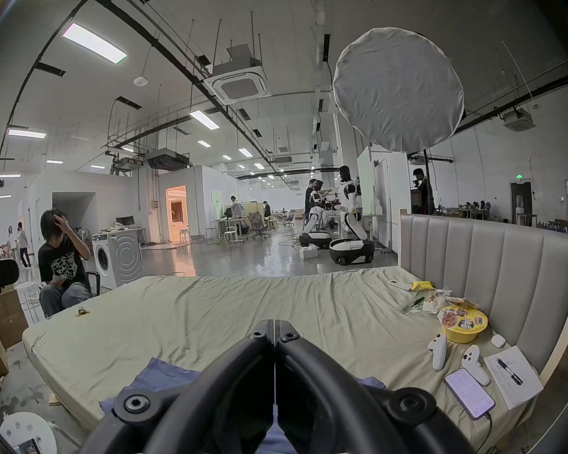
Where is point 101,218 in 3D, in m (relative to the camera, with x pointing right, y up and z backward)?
(-6.479, 0.405, -5.095)

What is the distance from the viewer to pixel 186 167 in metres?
7.169

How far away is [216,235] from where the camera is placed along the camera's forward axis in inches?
283.56

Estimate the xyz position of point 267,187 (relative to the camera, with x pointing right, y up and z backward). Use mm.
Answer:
(-634, 1565, -7724)

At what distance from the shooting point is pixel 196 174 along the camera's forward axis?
7.126 metres

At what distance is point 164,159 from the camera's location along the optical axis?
616.2 centimetres

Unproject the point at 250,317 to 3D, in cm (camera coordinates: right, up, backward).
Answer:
(-13.1, -36.3, -73.7)

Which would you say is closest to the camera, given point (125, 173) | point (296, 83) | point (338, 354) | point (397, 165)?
point (338, 354)

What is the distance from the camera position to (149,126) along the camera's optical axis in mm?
6139

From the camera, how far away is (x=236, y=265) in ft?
12.175

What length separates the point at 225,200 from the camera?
7.842 meters

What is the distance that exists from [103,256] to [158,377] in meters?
2.810

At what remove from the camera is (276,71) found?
482.6 cm

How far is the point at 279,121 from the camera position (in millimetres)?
7984

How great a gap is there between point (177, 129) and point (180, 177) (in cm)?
202.5

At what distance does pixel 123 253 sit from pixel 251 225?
4736 mm

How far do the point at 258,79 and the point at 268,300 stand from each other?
357.3 cm

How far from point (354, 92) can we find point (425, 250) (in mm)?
1030

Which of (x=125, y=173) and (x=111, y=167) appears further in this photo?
(x=125, y=173)

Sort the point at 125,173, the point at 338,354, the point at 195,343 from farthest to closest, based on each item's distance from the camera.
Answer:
1. the point at 125,173
2. the point at 195,343
3. the point at 338,354

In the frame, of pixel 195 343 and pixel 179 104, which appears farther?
pixel 179 104

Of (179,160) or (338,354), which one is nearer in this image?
(338,354)

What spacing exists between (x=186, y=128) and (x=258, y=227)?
16.575 feet
